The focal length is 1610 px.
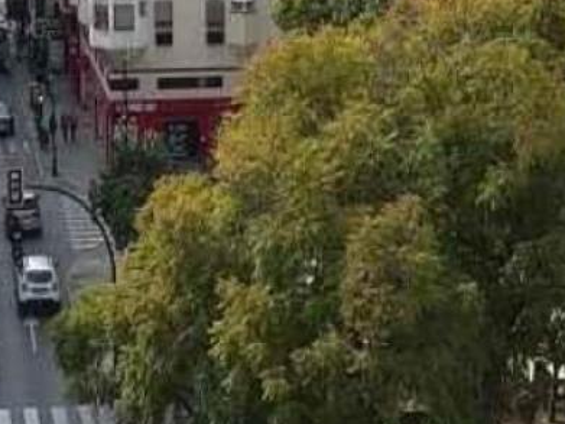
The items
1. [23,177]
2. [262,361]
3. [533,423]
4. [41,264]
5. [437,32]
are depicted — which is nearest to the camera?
[262,361]

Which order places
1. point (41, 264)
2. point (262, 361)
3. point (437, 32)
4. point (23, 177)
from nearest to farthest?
point (262, 361), point (437, 32), point (41, 264), point (23, 177)

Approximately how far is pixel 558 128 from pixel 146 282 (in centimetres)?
812

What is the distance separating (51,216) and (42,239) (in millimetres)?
3736

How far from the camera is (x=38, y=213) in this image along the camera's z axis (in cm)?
6584

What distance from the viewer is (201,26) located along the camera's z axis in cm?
7097

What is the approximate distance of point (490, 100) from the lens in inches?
1121

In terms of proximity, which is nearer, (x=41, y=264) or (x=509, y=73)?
(x=509, y=73)

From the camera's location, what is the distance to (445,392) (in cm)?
2734

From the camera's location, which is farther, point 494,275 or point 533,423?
point 533,423

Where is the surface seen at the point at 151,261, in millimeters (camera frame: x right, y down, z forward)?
(-2467, 922, 30189)

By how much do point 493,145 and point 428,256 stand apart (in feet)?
10.6

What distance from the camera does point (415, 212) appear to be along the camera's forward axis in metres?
26.4

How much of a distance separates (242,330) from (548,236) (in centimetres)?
566

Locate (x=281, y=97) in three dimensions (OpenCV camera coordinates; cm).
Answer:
(-3, -212, 2995)

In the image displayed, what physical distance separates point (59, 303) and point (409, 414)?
90.7 ft

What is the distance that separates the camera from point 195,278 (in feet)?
95.4

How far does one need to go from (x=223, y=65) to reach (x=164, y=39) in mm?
2897

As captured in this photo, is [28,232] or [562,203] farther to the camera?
[28,232]

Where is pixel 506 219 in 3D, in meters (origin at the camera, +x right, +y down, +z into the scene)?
(4.01, 0.13, 29.02)

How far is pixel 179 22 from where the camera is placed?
2788 inches

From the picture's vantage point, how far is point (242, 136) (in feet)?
95.0

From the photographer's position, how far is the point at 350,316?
26506mm
